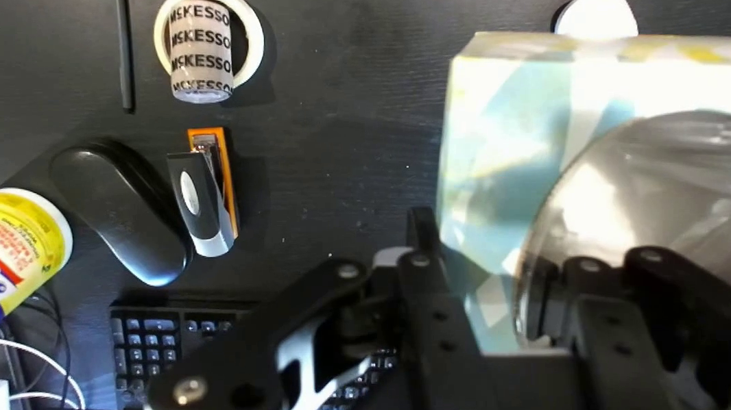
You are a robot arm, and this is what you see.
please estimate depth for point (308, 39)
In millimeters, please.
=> Around 469 millimeters.
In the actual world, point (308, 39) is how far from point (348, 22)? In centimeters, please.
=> They're about 4.1 centimeters apart.
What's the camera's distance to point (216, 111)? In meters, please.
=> I'd estimate 0.494 meters.
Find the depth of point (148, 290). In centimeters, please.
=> 57.3 centimeters, roughly.
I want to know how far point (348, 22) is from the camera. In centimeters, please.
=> 46.4 centimeters, roughly.
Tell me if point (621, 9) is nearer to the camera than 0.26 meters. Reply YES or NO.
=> NO
